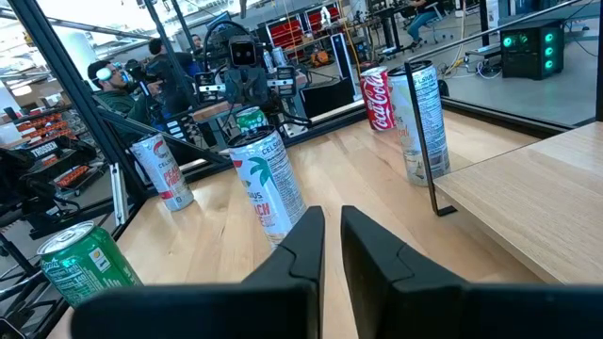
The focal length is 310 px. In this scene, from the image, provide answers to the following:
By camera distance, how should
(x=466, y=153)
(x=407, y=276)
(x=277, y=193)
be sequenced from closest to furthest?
(x=407, y=276), (x=277, y=193), (x=466, y=153)

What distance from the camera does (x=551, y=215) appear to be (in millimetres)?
243

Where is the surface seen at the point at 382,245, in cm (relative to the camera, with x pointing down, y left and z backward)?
(1.8, -2.0, -7.6)

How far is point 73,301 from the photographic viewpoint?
322mm

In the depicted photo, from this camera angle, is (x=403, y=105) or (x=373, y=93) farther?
(x=373, y=93)

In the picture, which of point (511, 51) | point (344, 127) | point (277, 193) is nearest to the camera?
point (277, 193)

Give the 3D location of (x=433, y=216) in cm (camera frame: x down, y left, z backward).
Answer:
(5.3, -15.4, -35.8)

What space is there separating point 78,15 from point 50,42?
12.841ft

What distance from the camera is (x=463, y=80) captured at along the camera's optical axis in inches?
145.49

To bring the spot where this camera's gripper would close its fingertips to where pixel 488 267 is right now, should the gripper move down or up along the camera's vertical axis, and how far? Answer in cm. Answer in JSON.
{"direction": "down", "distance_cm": 6.8}

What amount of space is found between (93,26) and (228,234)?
4.244 m

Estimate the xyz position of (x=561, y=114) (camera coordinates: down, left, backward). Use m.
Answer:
(-0.416, -1.906, -2.243)

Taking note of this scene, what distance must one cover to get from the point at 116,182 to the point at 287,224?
0.521 m

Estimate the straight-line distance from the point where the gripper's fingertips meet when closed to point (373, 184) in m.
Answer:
0.371

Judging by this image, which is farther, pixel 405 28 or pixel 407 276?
pixel 405 28

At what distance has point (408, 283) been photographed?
5.8cm

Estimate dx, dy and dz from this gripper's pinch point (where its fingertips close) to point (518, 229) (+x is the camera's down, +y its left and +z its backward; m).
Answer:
(0.028, -0.161, -0.132)

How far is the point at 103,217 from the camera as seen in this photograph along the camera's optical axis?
75.2 cm

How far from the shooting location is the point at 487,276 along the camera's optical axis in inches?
10.41

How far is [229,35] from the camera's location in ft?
1.910

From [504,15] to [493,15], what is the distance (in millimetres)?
115

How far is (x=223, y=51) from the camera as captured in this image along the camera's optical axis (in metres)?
0.580

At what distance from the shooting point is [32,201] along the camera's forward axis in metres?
0.709

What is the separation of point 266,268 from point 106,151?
0.777 metres

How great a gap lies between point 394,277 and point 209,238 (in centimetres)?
45.9

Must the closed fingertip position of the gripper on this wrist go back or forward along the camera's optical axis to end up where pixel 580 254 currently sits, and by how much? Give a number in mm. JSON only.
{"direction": "forward", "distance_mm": 96}

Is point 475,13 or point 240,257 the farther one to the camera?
point 475,13
